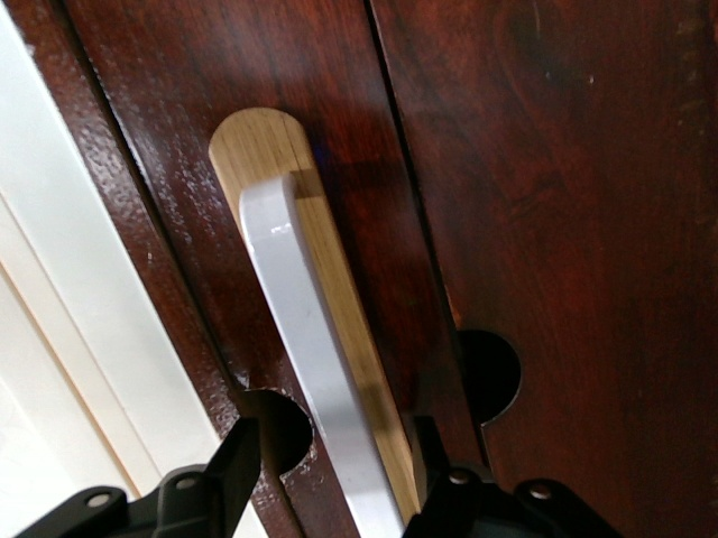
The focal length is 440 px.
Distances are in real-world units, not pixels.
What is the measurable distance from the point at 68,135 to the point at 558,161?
5.98 inches

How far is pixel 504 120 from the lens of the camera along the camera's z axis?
13.5 centimetres

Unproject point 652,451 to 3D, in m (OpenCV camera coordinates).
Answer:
(0.120, 0.073, 0.179)

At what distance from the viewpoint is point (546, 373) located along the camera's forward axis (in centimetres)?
16.4

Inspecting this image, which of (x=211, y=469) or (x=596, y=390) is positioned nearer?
(x=211, y=469)

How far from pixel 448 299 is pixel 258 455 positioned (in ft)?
0.289

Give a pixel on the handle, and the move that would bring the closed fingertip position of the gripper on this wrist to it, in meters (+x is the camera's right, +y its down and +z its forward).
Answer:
(294, 291), offset (-0.006, -0.048, -0.049)

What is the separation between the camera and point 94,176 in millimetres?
134

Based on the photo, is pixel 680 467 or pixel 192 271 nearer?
pixel 192 271

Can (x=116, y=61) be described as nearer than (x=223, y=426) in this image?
Yes

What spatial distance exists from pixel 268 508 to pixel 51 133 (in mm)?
157

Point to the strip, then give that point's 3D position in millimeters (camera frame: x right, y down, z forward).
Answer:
(264,139), at (-29, -41, 129)

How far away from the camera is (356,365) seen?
5.84 inches

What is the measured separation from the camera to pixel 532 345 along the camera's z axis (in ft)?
0.525

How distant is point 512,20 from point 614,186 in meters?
0.063

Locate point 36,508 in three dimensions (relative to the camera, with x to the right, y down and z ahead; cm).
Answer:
(-13.0, 9.3, 17.4)

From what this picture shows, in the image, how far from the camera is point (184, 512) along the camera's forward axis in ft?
0.313

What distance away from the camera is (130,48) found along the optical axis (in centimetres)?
12.3

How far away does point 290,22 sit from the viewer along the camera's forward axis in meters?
0.123
